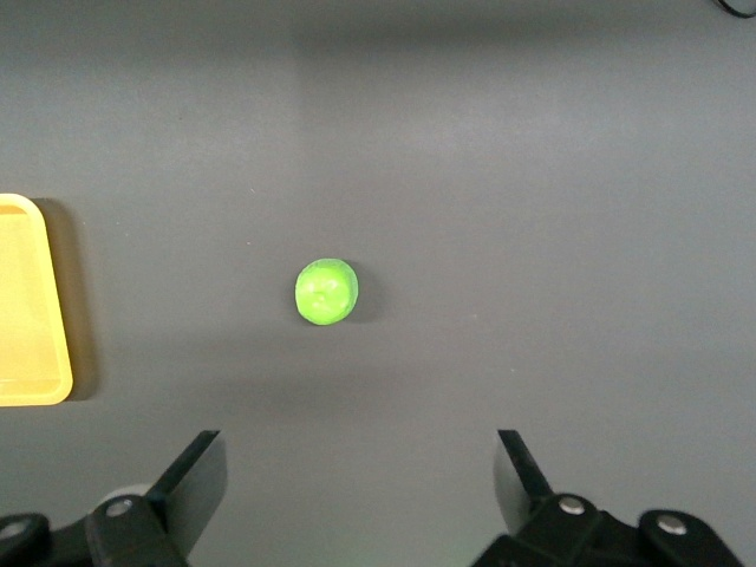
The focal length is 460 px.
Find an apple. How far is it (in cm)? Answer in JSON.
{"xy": [327, 292], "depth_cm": 49.7}
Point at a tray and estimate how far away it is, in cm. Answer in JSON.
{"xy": [36, 356], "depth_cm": 59.5}
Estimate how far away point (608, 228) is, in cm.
54.3
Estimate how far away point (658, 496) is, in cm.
60.8
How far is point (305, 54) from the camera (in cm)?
51.6
